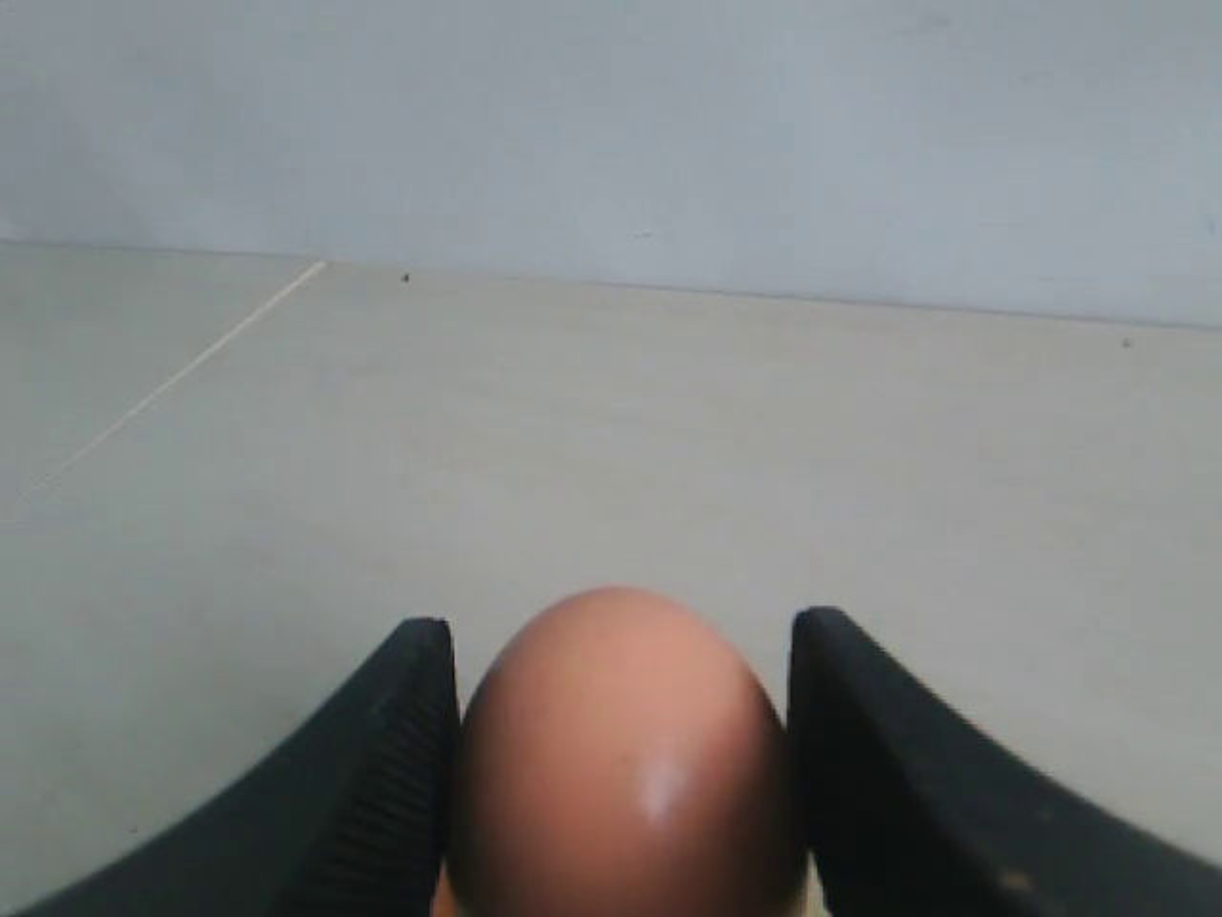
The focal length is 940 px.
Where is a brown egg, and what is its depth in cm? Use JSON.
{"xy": [625, 791], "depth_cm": 9.6}
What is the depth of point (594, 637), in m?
0.112
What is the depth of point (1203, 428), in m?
0.307
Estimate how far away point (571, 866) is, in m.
0.094
